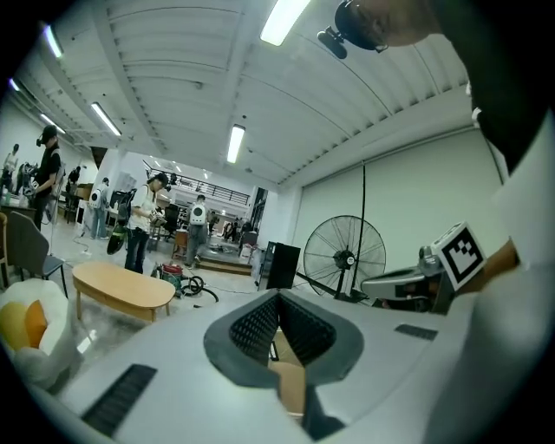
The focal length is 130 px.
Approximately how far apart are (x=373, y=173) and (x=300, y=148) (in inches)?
55.26

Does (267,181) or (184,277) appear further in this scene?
(267,181)

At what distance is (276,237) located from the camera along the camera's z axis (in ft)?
12.13

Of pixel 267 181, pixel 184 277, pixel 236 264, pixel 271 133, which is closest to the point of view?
pixel 184 277

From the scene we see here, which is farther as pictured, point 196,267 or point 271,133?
point 196,267

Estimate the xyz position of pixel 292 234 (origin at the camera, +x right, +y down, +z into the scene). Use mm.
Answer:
(389, 284, 3244)

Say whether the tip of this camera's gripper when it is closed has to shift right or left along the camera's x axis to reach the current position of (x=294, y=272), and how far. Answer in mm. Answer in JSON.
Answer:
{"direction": "right", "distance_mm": 249}

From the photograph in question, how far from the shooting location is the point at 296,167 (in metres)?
3.05

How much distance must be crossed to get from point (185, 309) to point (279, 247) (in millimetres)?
1483

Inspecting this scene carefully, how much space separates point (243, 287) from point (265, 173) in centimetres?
302.4

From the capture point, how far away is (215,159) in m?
3.24

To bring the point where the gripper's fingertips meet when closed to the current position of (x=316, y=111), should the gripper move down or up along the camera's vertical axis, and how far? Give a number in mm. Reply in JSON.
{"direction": "up", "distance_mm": 1615}

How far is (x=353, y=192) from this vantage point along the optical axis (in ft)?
6.29

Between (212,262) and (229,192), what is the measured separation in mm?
3318

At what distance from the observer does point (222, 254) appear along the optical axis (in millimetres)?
3891

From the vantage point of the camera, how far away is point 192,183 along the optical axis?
5158mm

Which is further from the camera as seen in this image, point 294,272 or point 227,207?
point 227,207

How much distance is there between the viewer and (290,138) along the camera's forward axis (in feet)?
6.98

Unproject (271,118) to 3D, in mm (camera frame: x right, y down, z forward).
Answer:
(-83, -1657, 1737)

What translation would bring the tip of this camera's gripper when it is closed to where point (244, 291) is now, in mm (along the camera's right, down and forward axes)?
(-631, 1245, 2161)

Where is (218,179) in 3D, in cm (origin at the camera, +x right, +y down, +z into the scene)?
(-256.1, -188.6, 524.7)

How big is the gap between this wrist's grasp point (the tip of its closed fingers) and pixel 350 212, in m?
2.15

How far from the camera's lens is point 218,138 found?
2370 millimetres

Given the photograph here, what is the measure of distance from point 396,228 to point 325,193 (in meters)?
1.52

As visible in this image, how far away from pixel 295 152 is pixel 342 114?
48.23 inches

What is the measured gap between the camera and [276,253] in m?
1.78

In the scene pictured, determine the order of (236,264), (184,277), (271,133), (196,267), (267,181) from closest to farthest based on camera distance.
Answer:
(184,277) < (271,133) < (196,267) < (236,264) < (267,181)
